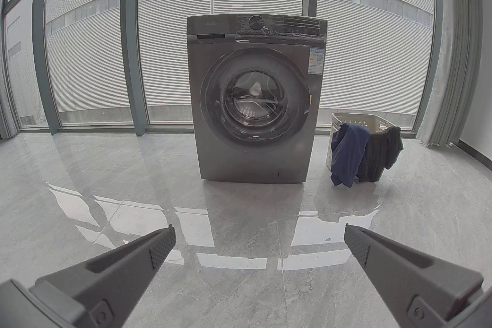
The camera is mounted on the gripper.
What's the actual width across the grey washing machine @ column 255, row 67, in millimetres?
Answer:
I'd estimate 577 millimetres.
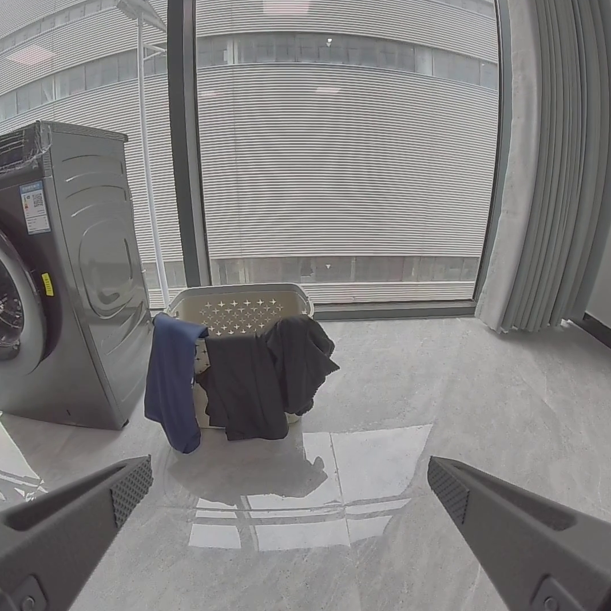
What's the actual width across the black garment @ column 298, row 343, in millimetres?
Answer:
I'd estimate 132 millimetres.
